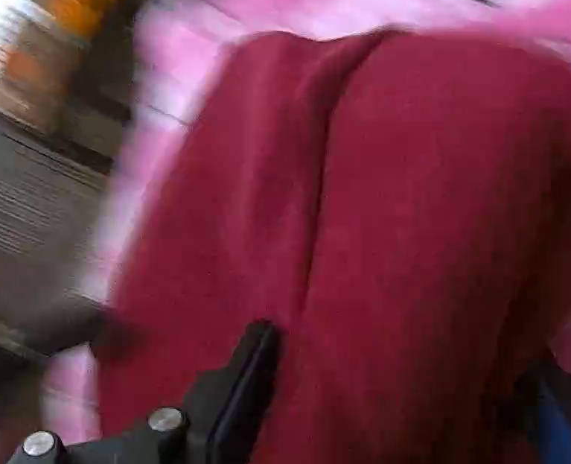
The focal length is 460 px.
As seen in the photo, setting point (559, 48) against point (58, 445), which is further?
point (559, 48)

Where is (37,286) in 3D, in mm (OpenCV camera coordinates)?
(-1353, 295, 2191)

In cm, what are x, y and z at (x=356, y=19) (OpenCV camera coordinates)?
(4.3, -14.3, 28.2)

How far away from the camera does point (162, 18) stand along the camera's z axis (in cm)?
54.5

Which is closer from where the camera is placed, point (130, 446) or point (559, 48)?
point (130, 446)

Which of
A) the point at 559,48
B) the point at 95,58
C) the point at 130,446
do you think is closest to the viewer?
the point at 130,446

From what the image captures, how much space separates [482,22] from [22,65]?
2.321m

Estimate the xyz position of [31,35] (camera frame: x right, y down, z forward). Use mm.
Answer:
(-1339, -936, 1897)

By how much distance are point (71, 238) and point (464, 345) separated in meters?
2.531

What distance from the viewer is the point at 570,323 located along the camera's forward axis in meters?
0.132

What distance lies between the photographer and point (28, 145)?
6.921 ft

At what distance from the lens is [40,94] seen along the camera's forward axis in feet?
6.401

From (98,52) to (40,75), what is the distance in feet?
2.430

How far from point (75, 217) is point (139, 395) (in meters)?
2.436

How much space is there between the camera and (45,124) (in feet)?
5.284

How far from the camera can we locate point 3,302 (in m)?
2.072

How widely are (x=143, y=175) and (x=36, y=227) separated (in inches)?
79.44

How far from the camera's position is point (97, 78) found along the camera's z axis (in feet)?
4.816

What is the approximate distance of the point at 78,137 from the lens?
83.01 inches

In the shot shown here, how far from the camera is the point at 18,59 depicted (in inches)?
73.42

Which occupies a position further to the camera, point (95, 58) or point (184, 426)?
point (95, 58)

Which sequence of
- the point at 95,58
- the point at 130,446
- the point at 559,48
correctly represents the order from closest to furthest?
the point at 130,446, the point at 559,48, the point at 95,58

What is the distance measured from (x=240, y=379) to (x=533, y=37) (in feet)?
0.595
